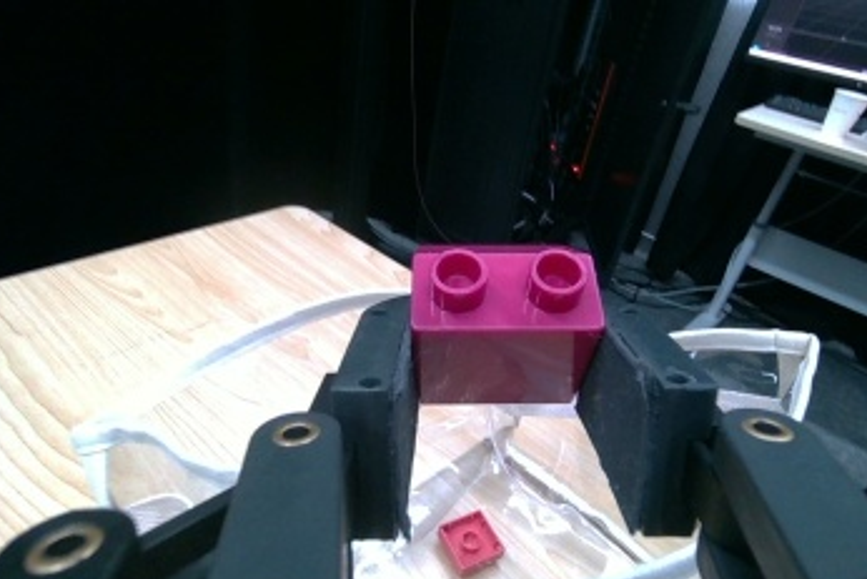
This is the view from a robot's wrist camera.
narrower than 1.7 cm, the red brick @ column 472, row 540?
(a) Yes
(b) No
b

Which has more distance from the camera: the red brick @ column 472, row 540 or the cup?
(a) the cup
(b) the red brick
a

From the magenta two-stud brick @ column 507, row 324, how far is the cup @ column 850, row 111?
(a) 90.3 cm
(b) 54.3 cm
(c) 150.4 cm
c

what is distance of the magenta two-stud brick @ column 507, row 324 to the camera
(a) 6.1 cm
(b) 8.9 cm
b

